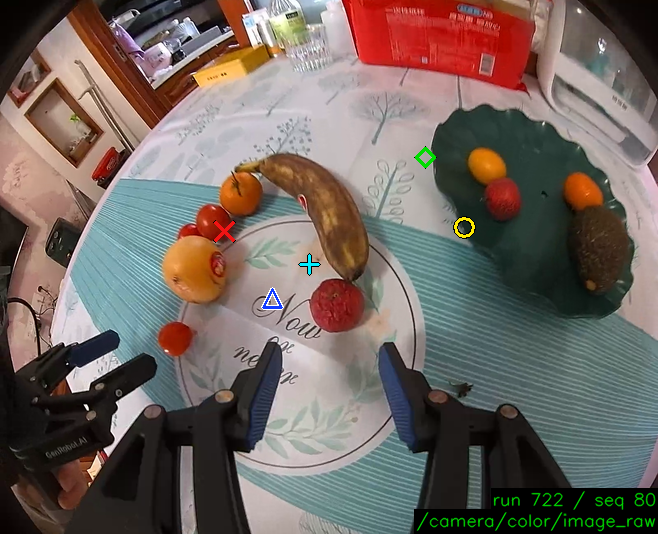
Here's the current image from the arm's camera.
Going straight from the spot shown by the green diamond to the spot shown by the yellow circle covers 0.101 m.
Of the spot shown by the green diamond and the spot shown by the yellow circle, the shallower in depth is the spot shown by the yellow circle.
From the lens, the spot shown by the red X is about 0.205 m away.
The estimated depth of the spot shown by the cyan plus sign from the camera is 0.190 m.
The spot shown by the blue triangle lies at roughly 0.187 m from the camera.
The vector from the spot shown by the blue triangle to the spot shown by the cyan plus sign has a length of 0.038 m.
